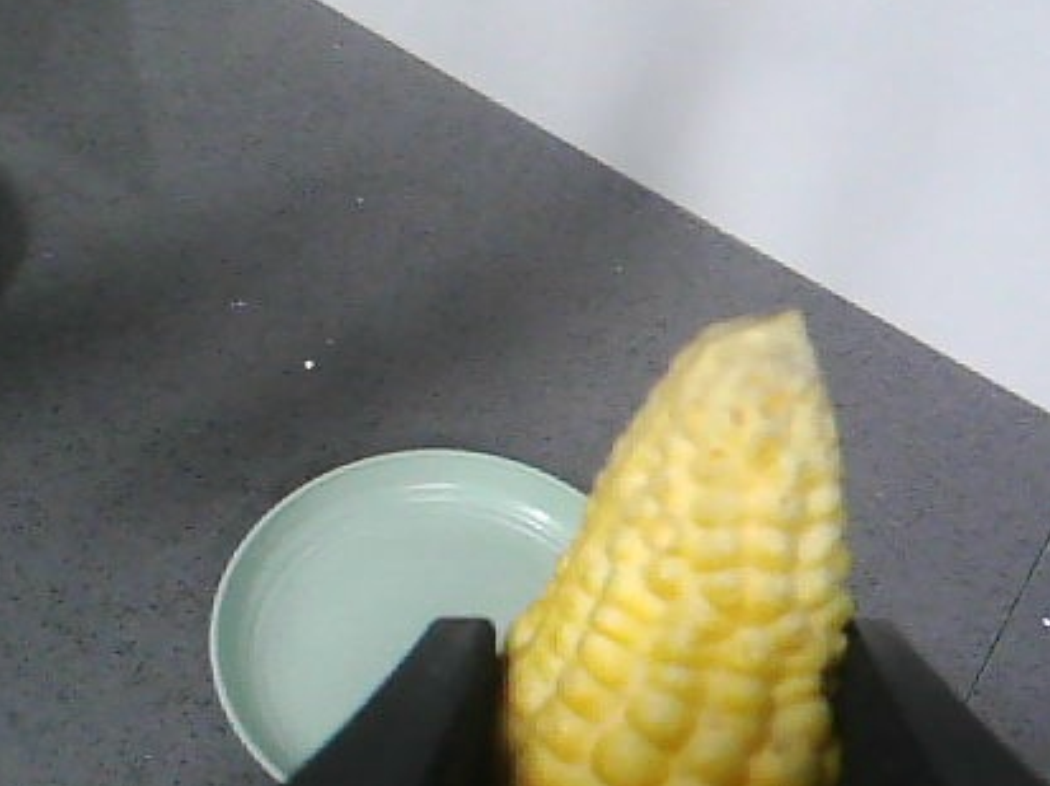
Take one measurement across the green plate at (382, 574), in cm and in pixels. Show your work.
Real span ~ 18.0 cm
Edge pixels: (216, 682), (541, 472)
Apparent span = sqrt((541 - 216)**2 + (682 - 472)**2) = 387 px
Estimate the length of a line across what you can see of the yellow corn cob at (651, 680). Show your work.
Real span ~ 2.8 cm
Edge pixels: (509, 676), (824, 687)
Apparent span = sqrt((824 - 509)**2 + (687 - 676)**2) = 315 px
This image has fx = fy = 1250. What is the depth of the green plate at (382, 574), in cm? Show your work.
Distance = focal length * real span / apparent span = 1250 * 18.0 / 387 = 58.1 cm
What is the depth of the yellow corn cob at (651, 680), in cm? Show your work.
Distance = focal length * real span / apparent span = 1250 * 2.8 / 315 = 11.1 cm
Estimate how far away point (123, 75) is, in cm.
80.9
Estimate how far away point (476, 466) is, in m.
0.620
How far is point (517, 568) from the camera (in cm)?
60.3
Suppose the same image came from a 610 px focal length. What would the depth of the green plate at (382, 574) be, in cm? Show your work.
Distance = focal length * real span / apparent span = 610 * 18.0 / 387 = 28.4 cm
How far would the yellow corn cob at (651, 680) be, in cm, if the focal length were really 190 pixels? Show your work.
Distance = focal length * real span / apparent span = 190 * 2.8 / 315 = 1.7 cm
